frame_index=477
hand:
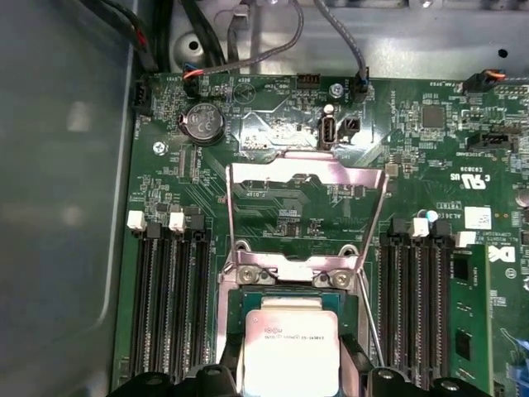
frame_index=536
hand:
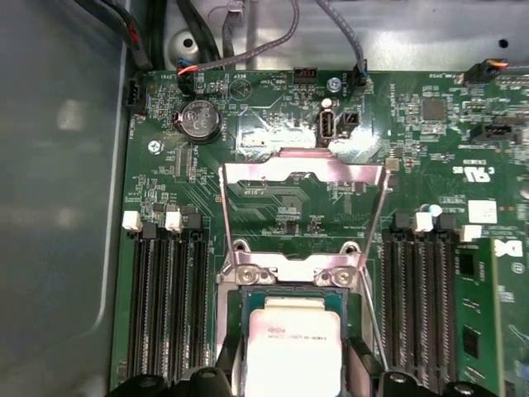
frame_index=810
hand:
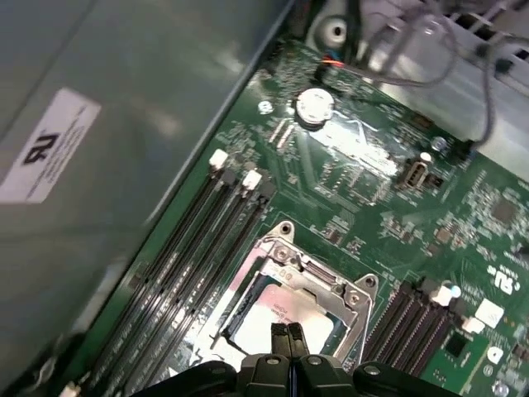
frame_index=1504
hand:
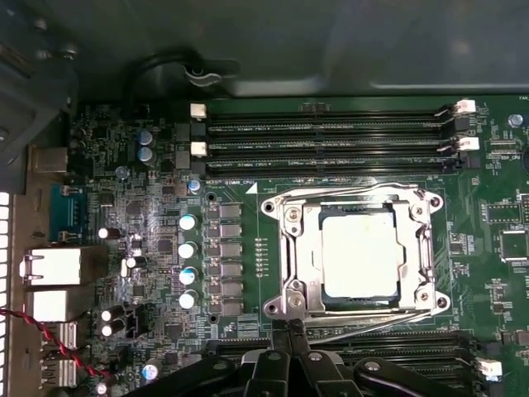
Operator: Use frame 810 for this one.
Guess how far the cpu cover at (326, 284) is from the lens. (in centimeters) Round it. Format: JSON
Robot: {"result_cm": 18}
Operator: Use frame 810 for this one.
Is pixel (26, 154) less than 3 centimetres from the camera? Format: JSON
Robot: {"result": false}
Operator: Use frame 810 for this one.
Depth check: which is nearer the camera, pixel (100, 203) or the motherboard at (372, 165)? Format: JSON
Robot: {"result": "pixel (100, 203)"}
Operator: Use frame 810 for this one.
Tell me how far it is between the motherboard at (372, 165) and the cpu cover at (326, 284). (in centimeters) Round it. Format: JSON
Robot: {"result_cm": 7}
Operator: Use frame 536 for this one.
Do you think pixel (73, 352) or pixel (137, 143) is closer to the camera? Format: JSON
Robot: {"result": "pixel (73, 352)"}
